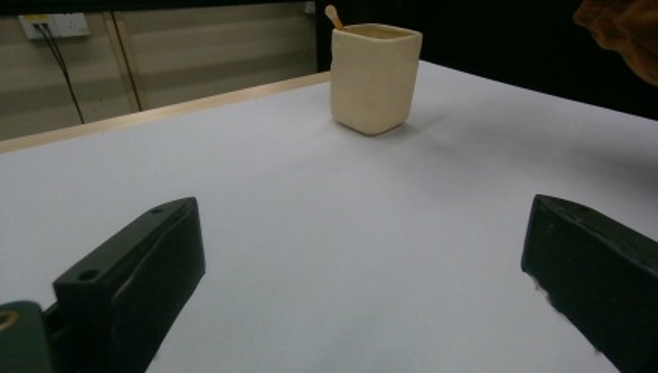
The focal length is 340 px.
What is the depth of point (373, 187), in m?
0.32
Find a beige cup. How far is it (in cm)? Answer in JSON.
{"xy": [376, 50], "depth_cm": 34.5}
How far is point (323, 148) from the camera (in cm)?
37.6
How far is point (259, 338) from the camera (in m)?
0.19
